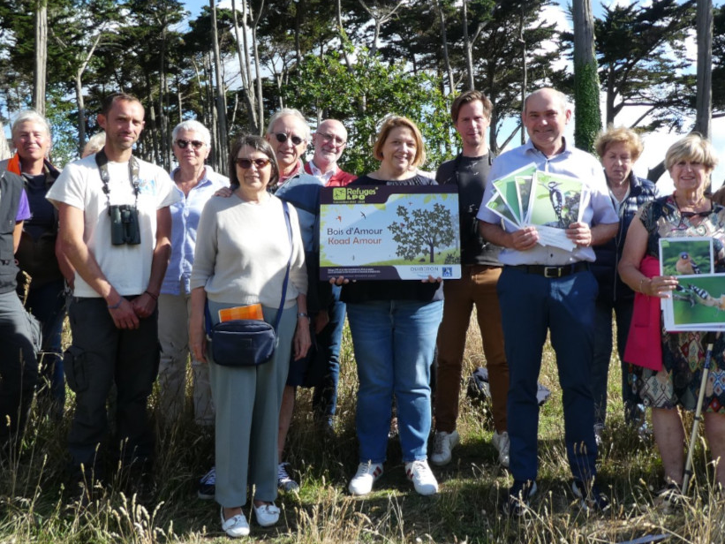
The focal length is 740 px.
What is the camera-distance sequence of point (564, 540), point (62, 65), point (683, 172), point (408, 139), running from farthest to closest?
point (62, 65), point (408, 139), point (683, 172), point (564, 540)

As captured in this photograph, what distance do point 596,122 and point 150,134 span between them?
127 ft

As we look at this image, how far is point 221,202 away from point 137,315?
89cm

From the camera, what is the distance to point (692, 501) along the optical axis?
12.9 feet

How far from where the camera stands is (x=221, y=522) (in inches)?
168

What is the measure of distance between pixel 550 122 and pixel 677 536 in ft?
7.67

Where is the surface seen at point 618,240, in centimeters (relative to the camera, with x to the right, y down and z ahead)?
(177, -22, 494)

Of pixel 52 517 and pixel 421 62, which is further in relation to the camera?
pixel 421 62

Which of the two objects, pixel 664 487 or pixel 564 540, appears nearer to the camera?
pixel 564 540

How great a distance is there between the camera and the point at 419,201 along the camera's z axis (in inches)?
178

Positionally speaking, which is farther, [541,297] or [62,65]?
[62,65]

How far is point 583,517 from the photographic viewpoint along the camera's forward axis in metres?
3.96

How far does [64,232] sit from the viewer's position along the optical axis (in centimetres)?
434

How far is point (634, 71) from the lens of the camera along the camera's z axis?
102ft

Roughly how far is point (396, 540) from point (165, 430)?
182 cm

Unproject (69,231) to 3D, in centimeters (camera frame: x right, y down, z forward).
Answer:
(-164, -23, 432)

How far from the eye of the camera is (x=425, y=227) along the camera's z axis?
450 cm

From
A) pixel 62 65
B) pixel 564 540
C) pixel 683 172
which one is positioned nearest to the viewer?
pixel 564 540

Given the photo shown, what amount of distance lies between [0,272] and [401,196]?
245 cm

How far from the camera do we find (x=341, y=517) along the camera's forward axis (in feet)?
12.3

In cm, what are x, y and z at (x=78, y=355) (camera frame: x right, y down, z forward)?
(-163, 48, 443)

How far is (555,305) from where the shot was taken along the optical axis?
13.3 feet

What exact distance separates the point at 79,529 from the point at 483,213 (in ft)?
9.34
